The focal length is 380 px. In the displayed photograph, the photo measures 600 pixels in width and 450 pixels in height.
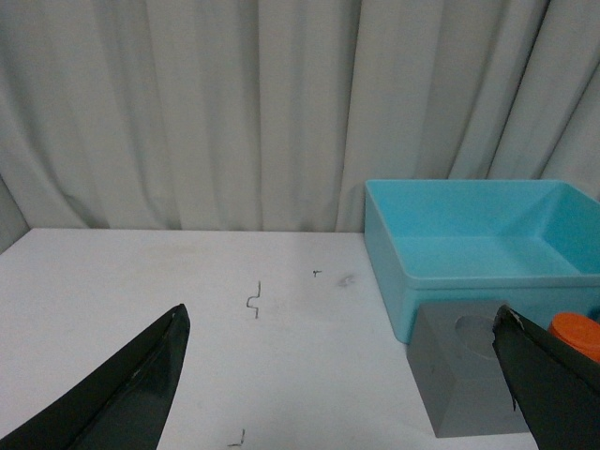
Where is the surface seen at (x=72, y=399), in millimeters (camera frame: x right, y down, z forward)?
(-41, 30, 66)

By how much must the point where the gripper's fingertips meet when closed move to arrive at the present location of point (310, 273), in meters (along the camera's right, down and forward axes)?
(0.007, 0.039, 0.429)

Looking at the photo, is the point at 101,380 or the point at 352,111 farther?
the point at 352,111

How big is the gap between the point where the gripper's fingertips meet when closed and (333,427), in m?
0.287

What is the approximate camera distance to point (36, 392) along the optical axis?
36.9cm

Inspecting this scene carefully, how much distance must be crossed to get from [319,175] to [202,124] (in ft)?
0.590

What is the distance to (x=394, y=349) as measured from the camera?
41.6 centimetres

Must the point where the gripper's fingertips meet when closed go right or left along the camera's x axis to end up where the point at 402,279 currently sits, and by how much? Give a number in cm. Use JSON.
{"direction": "right", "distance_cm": 9.6}

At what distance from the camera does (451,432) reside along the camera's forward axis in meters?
0.327

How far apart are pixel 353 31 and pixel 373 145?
0.481 ft

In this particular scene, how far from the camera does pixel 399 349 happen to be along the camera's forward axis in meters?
0.416

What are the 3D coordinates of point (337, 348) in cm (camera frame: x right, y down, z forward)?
(4.3, 13.2, 41.7)

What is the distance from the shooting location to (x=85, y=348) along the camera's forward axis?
1.370 ft

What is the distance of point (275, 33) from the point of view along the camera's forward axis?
438 mm

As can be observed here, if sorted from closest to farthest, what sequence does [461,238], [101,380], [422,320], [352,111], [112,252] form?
[101,380]
[422,320]
[352,111]
[112,252]
[461,238]

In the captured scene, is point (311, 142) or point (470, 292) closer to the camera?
point (470, 292)

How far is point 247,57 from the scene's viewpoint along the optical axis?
47.1 centimetres

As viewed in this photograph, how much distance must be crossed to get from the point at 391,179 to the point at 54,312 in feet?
1.600

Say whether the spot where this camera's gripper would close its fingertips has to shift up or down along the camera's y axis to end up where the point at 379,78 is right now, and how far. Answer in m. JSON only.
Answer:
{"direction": "up", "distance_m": 0.211}

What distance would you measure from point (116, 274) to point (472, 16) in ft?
1.873

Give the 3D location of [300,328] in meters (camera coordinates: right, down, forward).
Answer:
(0.001, 0.116, 0.443)

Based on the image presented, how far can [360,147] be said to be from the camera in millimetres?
522

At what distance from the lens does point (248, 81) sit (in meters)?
0.486

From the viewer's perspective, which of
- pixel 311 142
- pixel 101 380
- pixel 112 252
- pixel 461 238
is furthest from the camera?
pixel 461 238

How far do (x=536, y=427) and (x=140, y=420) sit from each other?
8.7 cm

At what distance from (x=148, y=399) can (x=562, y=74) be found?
0.590 meters

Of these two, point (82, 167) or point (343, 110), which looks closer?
point (343, 110)
